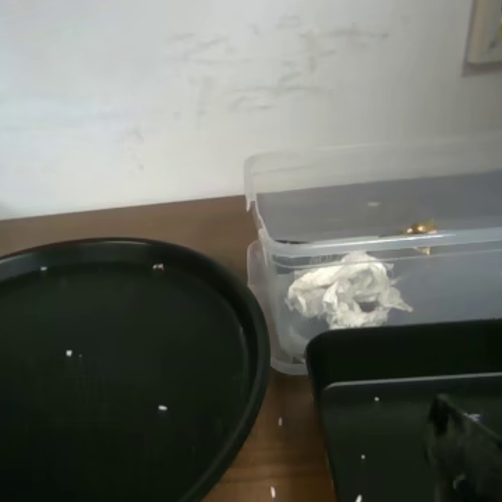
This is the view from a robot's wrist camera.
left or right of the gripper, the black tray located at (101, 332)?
left
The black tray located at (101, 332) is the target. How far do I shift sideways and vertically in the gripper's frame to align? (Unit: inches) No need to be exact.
left 4 inches, down 6 inches
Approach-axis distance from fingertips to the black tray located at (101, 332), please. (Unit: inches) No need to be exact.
10 inches
